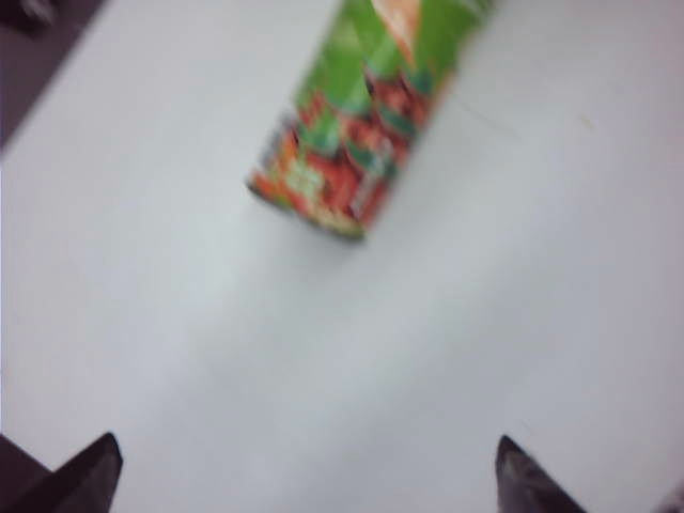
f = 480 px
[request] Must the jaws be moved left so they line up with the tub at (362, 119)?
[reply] No.
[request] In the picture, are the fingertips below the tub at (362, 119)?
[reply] Yes.
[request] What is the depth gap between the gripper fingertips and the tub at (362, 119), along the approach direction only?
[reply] 14.3 centimetres.
